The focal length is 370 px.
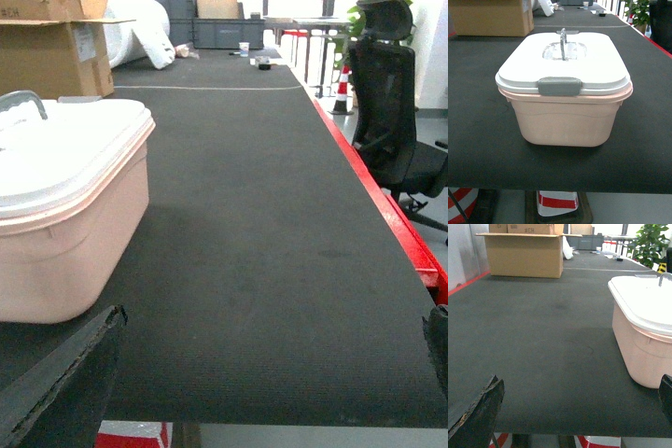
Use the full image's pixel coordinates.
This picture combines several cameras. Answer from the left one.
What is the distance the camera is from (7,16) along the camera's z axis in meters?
1.146

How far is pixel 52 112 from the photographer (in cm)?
51.8

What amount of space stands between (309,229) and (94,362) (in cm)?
49.3

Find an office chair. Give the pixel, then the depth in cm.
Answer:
(401, 122), 151.7 cm

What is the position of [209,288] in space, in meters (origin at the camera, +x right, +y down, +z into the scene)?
(-0.017, 0.077, 0.442)

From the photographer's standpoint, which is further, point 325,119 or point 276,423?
point 325,119

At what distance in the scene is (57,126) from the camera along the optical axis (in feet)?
1.511

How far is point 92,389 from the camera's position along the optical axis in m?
0.086

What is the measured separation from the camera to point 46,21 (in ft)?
3.563

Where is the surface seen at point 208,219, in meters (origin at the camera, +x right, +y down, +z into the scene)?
(-0.024, -0.006, 0.587)

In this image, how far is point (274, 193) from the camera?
66.8cm

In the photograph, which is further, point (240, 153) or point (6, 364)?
point (240, 153)

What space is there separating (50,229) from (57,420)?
0.867ft

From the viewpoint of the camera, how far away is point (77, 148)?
38.5cm

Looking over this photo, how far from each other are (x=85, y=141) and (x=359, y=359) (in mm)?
358

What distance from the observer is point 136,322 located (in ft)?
1.308

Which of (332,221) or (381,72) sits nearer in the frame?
(332,221)

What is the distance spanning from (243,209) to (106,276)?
0.264 meters
